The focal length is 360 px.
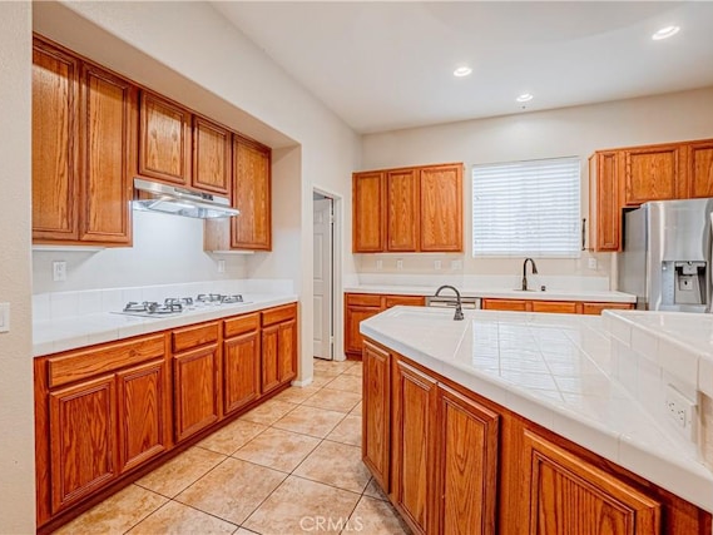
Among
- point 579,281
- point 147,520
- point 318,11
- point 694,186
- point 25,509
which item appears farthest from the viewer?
point 579,281

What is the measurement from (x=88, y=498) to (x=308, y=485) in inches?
43.0

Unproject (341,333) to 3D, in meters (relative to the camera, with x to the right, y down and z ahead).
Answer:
(-0.19, 0.82, 4.48)

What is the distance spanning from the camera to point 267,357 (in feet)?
10.2

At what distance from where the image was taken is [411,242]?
4548 mm

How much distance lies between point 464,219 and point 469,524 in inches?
149

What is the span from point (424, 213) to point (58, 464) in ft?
13.0

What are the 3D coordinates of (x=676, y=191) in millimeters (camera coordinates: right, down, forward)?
(3006, -721, 3552)

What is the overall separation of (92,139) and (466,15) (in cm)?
257

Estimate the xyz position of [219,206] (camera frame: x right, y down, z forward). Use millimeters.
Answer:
(-1039, -465, 2723)

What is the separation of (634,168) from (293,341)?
3.73 m

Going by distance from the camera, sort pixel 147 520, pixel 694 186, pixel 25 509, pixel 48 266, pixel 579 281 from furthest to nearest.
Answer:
1. pixel 579 281
2. pixel 694 186
3. pixel 48 266
4. pixel 147 520
5. pixel 25 509

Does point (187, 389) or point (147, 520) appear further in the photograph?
point (187, 389)

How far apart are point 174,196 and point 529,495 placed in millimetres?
2376

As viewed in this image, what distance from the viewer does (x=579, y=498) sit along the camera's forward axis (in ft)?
2.72

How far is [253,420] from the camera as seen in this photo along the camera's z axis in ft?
9.25

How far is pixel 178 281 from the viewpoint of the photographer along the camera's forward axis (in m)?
3.01

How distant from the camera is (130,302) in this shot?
2567 millimetres

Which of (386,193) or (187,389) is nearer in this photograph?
(187,389)

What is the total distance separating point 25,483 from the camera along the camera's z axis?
1424 millimetres

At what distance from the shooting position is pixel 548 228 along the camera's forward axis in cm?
432

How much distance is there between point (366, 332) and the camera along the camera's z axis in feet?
6.29

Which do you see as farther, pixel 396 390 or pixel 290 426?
pixel 290 426
